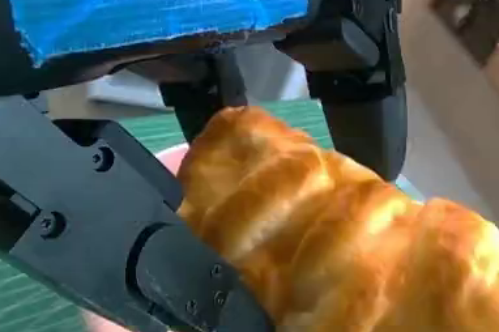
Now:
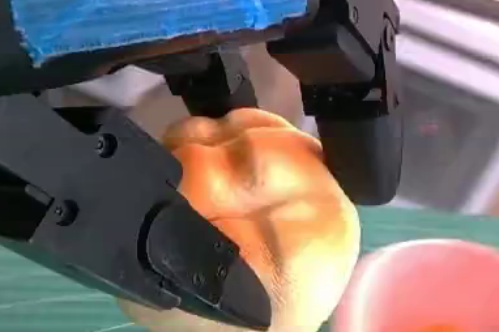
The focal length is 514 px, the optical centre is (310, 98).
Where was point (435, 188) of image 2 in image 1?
[252, 85]
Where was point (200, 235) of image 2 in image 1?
on the gripper
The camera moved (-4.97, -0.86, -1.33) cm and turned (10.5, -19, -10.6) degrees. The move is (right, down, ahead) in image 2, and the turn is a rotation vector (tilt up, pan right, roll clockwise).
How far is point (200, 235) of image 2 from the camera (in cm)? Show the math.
Same point in image 1: it moves with the camera, so can't triangulate
Depth by eye ~ 9.5 cm
